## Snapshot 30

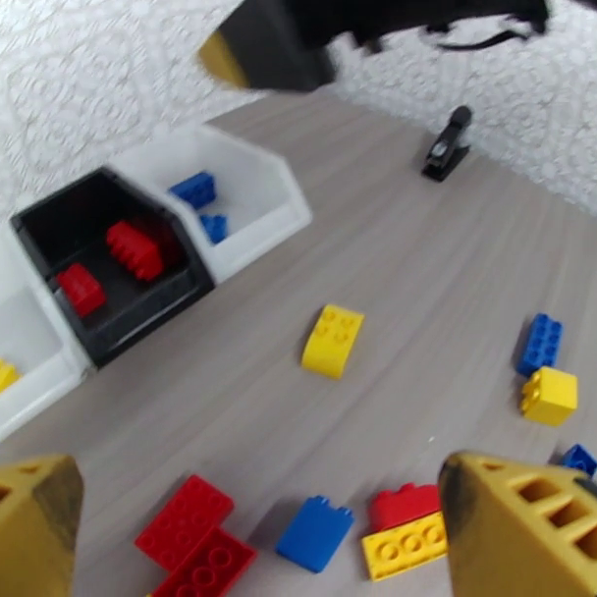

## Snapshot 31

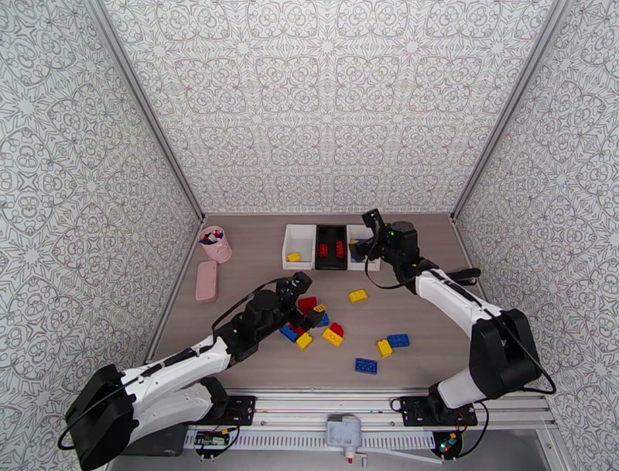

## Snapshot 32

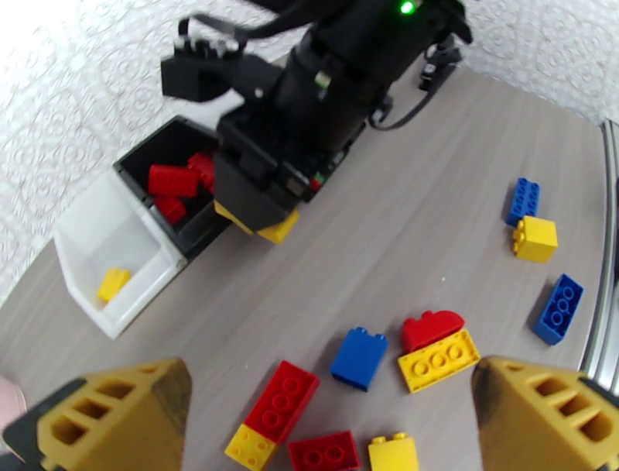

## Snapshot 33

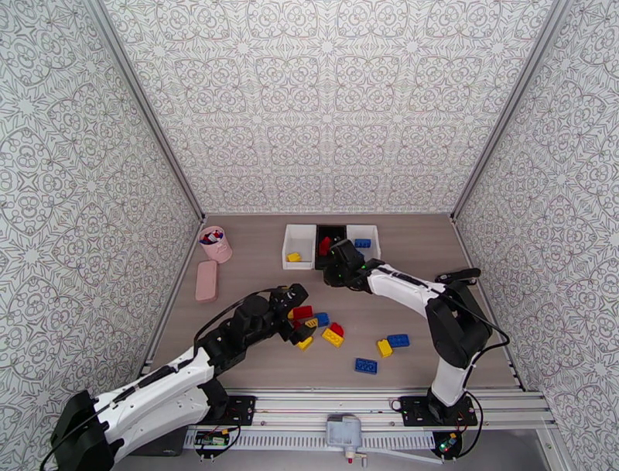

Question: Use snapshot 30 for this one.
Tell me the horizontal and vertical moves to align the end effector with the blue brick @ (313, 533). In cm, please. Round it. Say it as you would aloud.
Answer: Right: three centimetres, down: thirteen centimetres.

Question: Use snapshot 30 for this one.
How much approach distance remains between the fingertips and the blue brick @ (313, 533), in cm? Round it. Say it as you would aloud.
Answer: Five centimetres.

